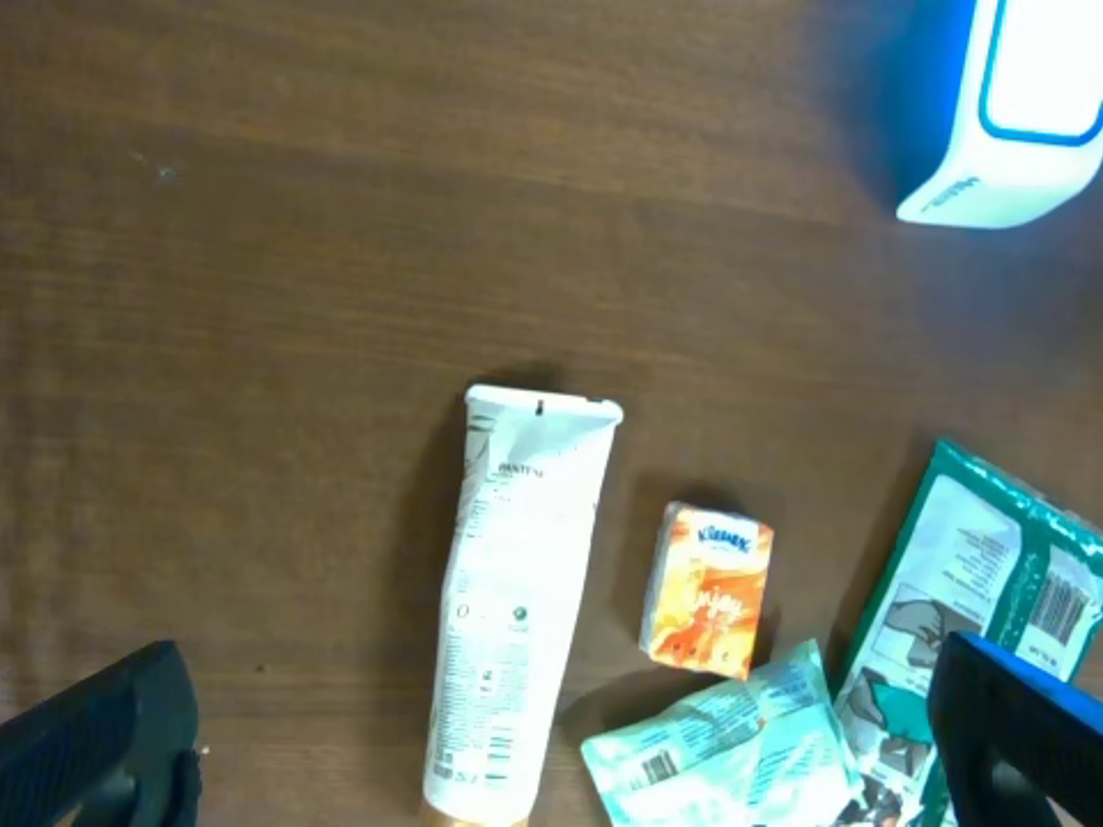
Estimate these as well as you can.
Please state where the white tube is relative to the camera as three numbers (x, y, z) in centimeters, using axes x right, y down, z forward.
(-1.3, 1.6, 34.0)

